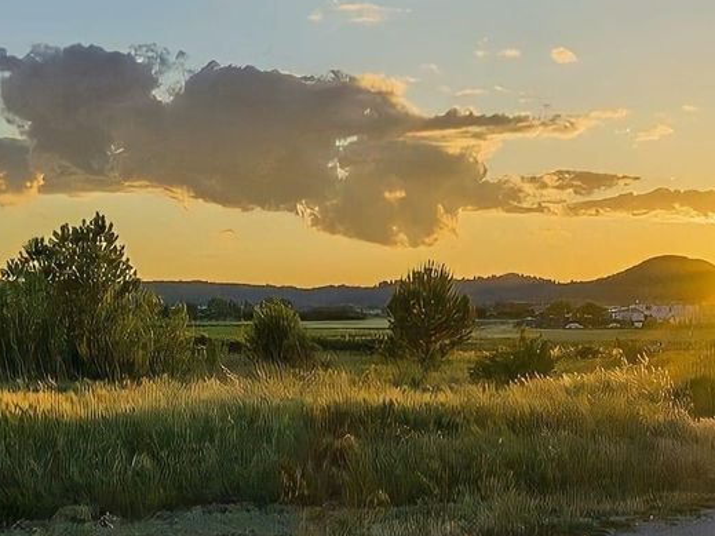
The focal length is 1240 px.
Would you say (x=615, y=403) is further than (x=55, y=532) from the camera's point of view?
Yes

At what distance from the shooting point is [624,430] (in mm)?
17404

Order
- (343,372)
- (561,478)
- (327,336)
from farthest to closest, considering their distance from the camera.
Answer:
(327,336), (343,372), (561,478)

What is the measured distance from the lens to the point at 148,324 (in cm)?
3340

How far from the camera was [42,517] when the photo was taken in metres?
13.8

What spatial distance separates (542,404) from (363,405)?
2.67 metres

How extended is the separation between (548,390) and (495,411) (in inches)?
119

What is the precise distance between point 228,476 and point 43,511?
2.16 meters

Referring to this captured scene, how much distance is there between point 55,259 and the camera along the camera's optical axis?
3297 cm

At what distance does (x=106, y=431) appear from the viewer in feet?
51.2

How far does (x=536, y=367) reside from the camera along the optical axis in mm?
32301

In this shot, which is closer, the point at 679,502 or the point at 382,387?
the point at 679,502

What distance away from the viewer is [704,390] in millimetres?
30254

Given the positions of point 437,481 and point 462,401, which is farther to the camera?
point 462,401

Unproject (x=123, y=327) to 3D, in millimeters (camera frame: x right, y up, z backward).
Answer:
(-6152, -1558, -32796)

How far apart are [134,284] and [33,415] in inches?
719

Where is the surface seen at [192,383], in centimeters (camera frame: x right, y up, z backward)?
(-262, -184, -1974)

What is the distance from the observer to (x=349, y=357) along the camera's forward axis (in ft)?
158

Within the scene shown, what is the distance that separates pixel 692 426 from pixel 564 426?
2.29 m

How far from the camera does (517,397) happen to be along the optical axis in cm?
1877

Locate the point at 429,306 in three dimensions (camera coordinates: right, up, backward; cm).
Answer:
(216, -116, -3722)

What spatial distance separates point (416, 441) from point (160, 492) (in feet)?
11.2

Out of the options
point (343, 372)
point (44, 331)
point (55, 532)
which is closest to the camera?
point (55, 532)
